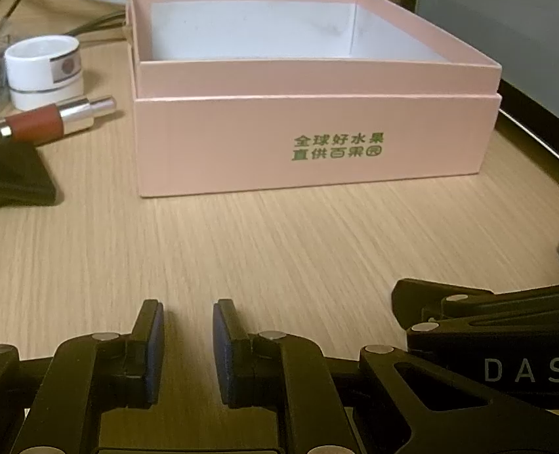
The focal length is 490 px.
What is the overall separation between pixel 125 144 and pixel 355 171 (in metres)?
0.130

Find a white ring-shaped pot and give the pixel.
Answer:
[44, 70]

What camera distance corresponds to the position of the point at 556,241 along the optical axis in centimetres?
24.0

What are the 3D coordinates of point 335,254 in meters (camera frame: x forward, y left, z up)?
(0.214, -0.025, -0.012)

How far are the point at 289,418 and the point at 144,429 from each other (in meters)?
0.084

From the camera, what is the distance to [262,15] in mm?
375

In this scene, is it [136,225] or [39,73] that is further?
[39,73]

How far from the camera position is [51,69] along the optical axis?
280 mm

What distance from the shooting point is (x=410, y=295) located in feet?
0.604

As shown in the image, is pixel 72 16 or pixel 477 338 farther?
pixel 72 16

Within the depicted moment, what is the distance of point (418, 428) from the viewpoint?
0.227 feet

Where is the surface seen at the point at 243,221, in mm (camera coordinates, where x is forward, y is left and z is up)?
(224, 17, 3)

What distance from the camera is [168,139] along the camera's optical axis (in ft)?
0.701

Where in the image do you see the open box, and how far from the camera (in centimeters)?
(316, 132), 23.3 centimeters

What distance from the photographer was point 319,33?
1.307ft

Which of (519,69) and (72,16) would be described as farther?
(72,16)

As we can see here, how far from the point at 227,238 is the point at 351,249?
0.056m

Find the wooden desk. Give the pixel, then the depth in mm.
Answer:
[185, 250], 204 mm

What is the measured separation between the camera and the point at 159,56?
0.368 metres
